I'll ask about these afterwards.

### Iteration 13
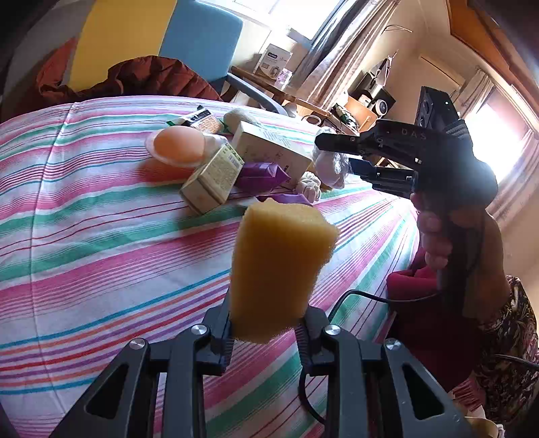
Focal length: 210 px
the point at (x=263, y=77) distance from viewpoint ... 1004 millimetres
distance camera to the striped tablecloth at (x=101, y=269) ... 104 millimetres
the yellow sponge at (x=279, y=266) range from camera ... 74 millimetres

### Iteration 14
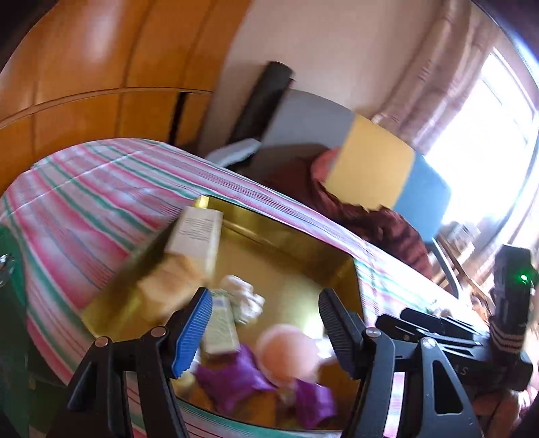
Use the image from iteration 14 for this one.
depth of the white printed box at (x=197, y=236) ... 238 millimetres
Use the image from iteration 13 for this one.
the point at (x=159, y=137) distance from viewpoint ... 174 millimetres
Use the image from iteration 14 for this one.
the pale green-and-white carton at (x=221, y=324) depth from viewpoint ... 185 millimetres
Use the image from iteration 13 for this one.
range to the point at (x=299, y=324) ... 90 millimetres
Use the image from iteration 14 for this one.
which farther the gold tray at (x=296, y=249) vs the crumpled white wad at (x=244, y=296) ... the gold tray
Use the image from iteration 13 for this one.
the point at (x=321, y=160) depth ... 189 millimetres
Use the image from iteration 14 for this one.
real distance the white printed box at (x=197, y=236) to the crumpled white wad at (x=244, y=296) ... 90 millimetres
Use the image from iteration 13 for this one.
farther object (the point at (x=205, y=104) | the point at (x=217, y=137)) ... the point at (x=205, y=104)
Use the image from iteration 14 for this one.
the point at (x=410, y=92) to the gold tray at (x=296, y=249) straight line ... 1220 millimetres
